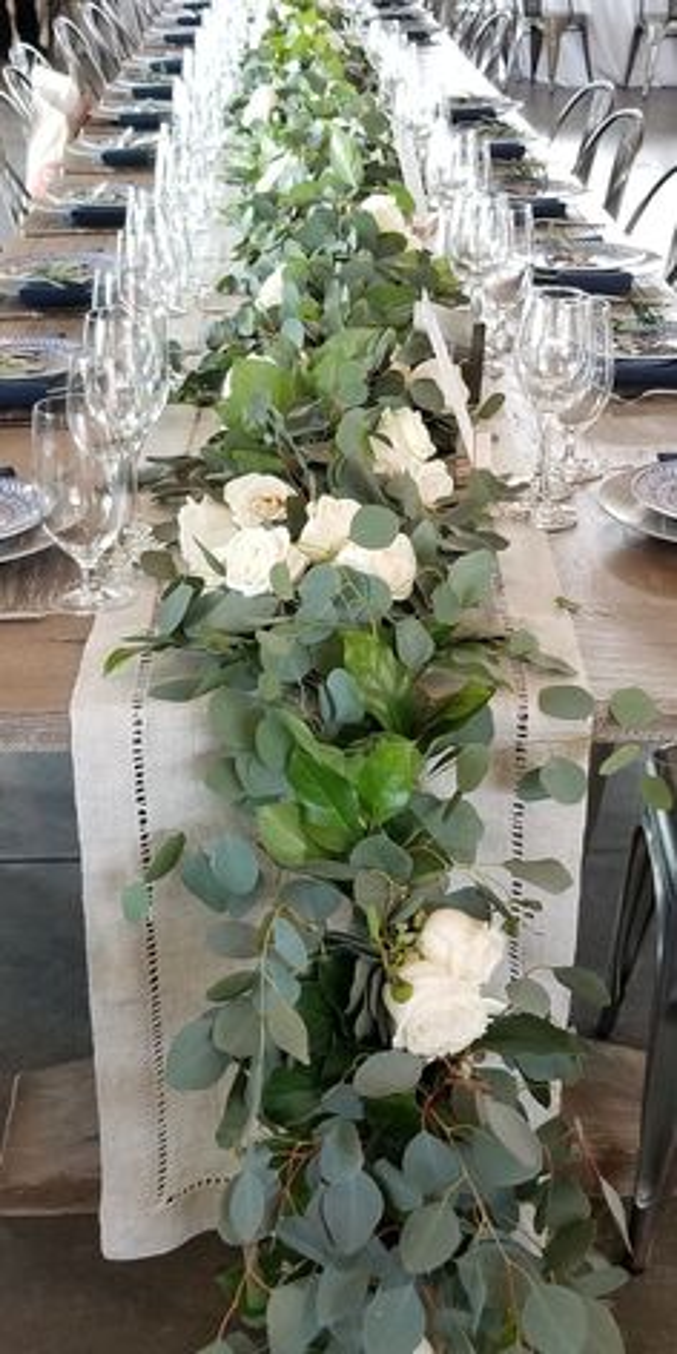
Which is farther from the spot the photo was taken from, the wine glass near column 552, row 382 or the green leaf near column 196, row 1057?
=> the wine glass
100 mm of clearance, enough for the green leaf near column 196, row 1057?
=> yes
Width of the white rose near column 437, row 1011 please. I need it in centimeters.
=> around 7.0 cm
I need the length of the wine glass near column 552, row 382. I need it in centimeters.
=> around 20.6 cm
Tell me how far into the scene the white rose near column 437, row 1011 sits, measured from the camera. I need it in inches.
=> around 65.4 in
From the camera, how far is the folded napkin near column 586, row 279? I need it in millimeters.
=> around 2882 mm
